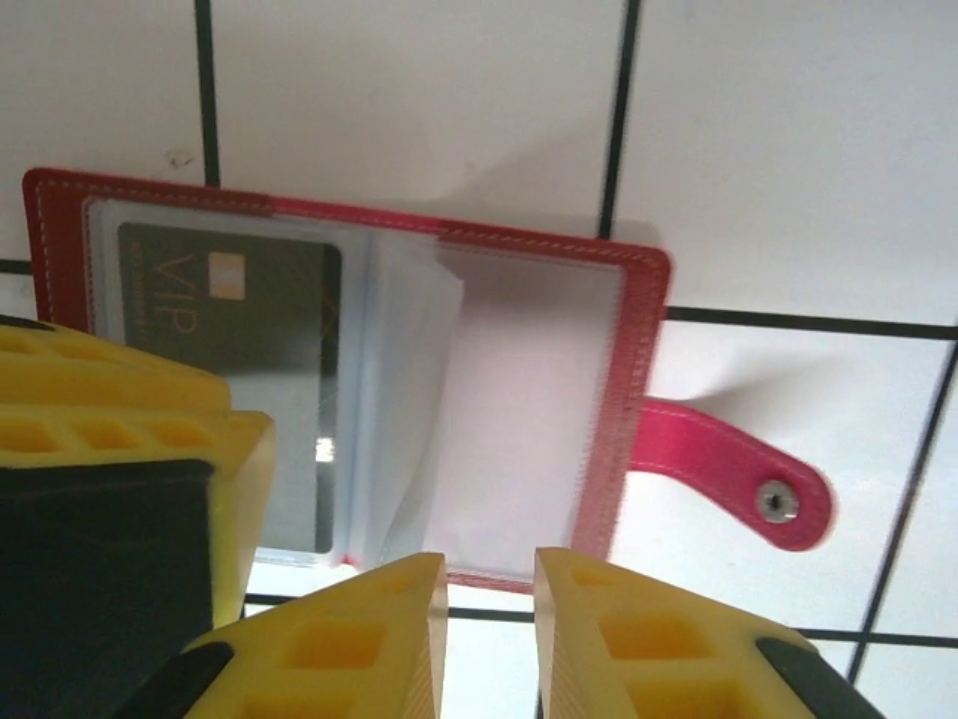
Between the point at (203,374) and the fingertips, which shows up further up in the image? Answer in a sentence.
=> The point at (203,374) is further up in the image.
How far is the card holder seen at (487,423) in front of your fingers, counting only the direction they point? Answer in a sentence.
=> The approach-axis offset between the TCP and the card holder seen at (487,423) is 7.4 centimetres.
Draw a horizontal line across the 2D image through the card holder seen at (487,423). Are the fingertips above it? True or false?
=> False.
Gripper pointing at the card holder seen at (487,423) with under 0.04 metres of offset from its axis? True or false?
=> True.
